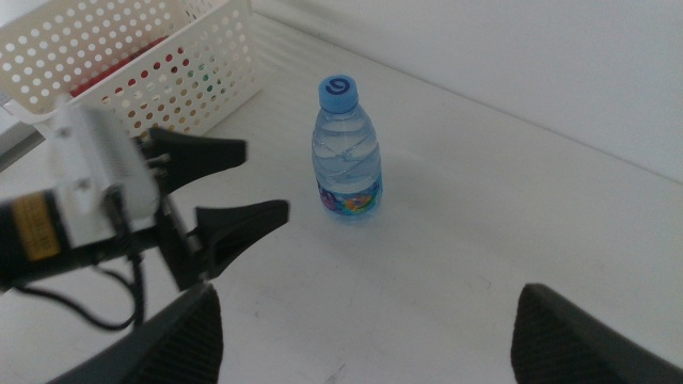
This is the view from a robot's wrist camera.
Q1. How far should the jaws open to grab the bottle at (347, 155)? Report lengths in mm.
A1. Around 59 millimeters across.

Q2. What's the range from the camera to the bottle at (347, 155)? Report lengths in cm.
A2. 41.7 centimeters or so.

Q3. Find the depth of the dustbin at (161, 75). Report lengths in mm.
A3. Around 496 millimeters.

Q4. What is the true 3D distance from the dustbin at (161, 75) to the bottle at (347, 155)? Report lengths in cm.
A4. 22.2 centimeters

